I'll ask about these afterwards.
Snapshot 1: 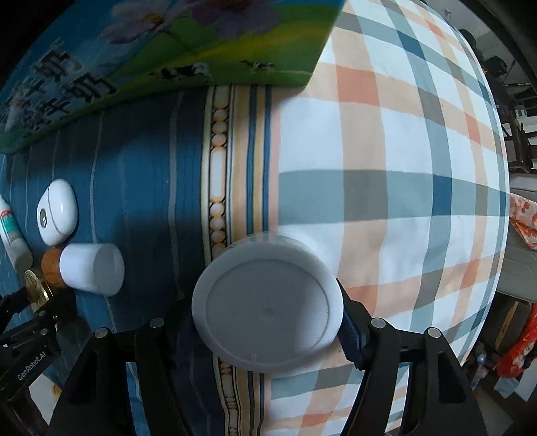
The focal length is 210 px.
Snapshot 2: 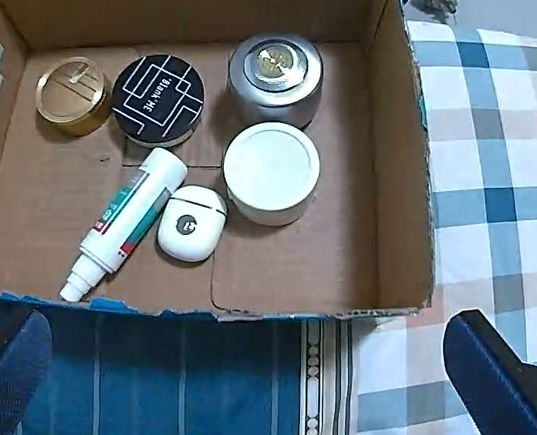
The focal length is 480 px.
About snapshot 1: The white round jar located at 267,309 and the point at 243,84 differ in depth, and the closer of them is the white round jar located at 267,309.
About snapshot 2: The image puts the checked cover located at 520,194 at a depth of 0.385 meters.
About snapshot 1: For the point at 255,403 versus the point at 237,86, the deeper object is the point at 255,403.
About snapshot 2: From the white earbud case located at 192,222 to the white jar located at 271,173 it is 0.071 meters.
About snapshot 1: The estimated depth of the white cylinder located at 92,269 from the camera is 0.100 meters.
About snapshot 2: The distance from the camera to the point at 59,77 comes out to 0.391 meters.
